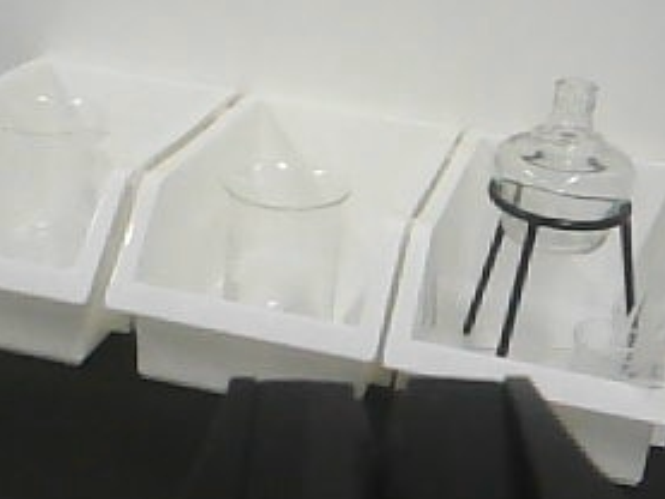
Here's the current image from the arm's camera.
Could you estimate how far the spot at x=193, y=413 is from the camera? Somewhere near 659 mm.
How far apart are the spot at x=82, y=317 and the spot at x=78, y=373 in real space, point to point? My estimate is 32 mm.
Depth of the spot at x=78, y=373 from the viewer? Roughly 687 mm from the viewpoint.
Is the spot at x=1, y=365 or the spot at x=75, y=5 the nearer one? The spot at x=1, y=365 is the nearer one.
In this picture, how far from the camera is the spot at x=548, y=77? 774 mm, roughly.
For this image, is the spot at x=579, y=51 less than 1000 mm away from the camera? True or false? True
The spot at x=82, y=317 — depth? 681 mm from the camera.
